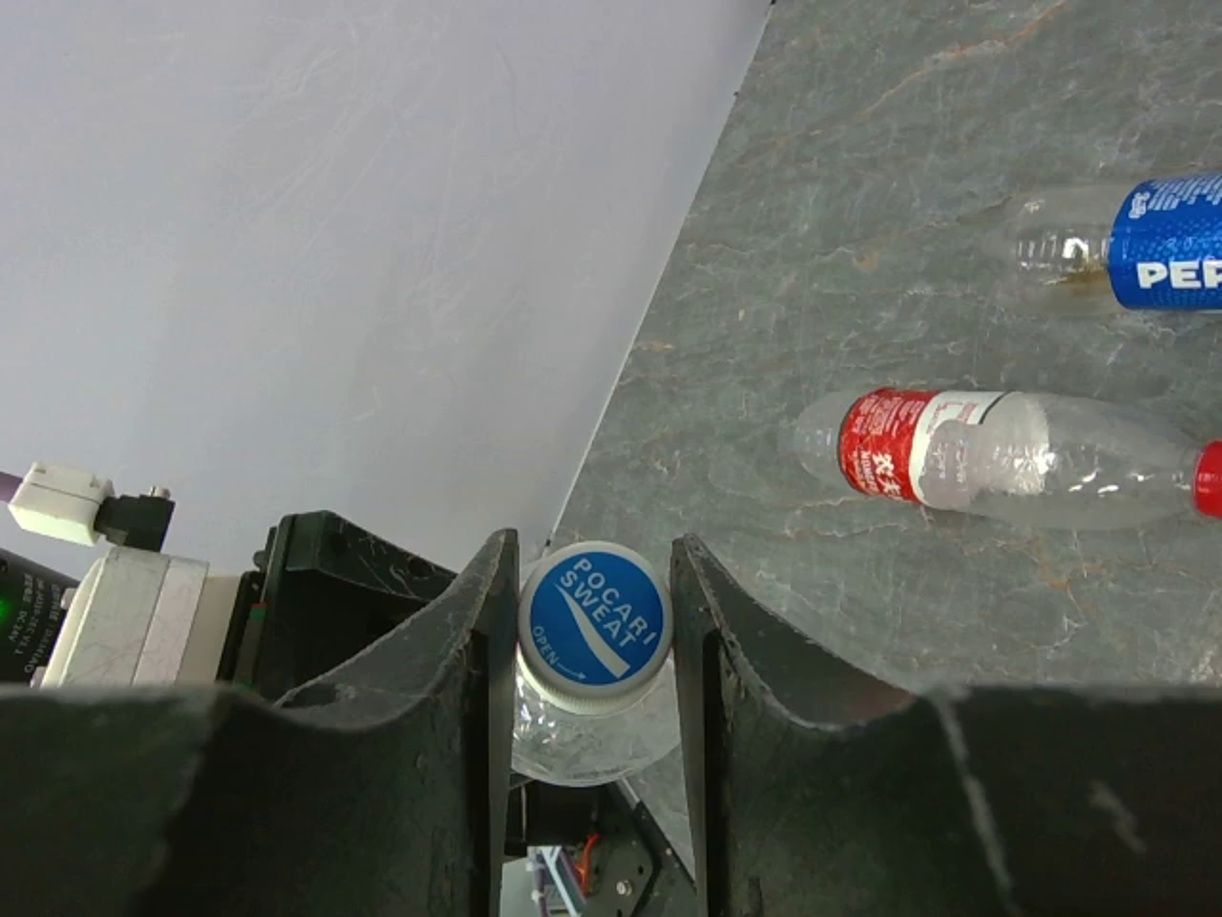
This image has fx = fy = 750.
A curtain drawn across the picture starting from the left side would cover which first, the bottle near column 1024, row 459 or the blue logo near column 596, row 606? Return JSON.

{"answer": "the blue logo"}

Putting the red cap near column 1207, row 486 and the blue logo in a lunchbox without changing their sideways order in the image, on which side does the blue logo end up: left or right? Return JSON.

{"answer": "left"}

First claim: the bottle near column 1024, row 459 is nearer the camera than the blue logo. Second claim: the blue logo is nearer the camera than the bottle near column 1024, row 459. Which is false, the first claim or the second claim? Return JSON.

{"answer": "the first claim"}

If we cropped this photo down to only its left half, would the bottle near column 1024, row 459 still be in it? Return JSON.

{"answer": "no"}

